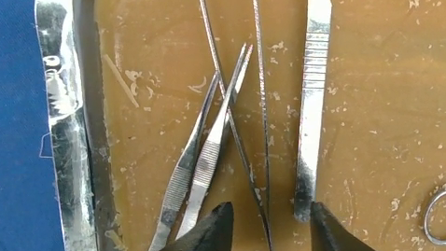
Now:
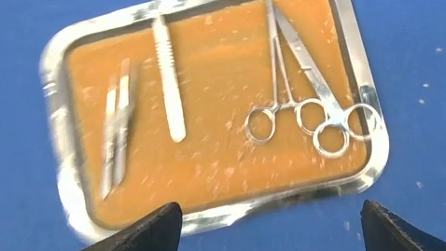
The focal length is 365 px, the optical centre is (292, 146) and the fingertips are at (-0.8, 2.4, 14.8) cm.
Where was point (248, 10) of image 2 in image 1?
out of view
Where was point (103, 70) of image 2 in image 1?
[175, 41]
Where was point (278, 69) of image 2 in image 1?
out of view
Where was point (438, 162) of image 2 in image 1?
out of view
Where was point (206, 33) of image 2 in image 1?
[403, 23]
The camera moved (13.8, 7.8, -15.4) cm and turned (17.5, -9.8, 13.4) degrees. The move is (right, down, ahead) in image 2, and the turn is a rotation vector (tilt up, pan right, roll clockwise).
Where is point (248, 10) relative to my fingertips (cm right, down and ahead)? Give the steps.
Same point in image 1: out of view, so can't triangulate
Estimated depth ~ 30.7 cm
Right of the camera = (x - centre x) * depth / focal length = (248 - 292) * 30.7 / 365 = -3.7 cm
Down from the camera = (y - centre y) * depth / focal length = (10 - 146) * 30.7 / 365 = -11.4 cm
From the fingertips = (right, down, depth) - fingertips = (-3.7, -11.4, 30.7) - (-0.8, 2.4, 14.8) = (-2.9, -13.8, 15.9) cm
Would the fingertips close on that exact spot? no
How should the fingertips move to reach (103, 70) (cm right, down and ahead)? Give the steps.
Same point in image 1: (175, 41)
Lens distortion: small
Without the rotation = (175, 41) rotated by (-17.5, 9.8, -13.4) degrees = (236, 177)
Shift in x = 236 - 103 = 133 px
Pixels from centre = 236 - 292 = -56 px
Depth = (focal length * move right - pixels from centre * move ahead) / shift = (365 * 13.8 - (-56) * (-15.4)) / 133 = (5037 - 862.4) / 133 = 4174.6 / 133 = 31.4 cm
Right of the camera ~ -16.5 cm
Down from the camera ~ -6.6 cm
From the fingertips = (right, down, depth) - fingertips = (-16.5, -6.6, 31.4) - (-0.8, 2.4, 14.8) = (-15.7, -9.0, 16.6) cm
Would the fingertips close on that exact spot? no
